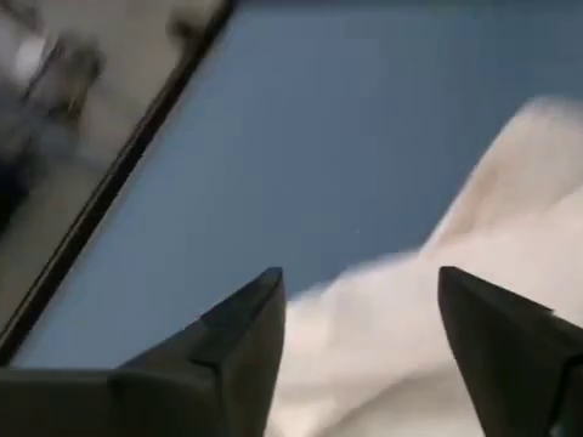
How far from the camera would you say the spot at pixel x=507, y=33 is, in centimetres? 37.3 centimetres
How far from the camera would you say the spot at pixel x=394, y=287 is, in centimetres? 28.8 centimetres
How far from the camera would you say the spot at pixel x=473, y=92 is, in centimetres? 35.6 centimetres
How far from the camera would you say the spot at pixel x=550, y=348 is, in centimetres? 5.9 centimetres
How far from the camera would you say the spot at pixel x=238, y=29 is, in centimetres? 56.3 centimetres
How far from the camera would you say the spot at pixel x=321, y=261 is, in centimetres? 33.9 centimetres
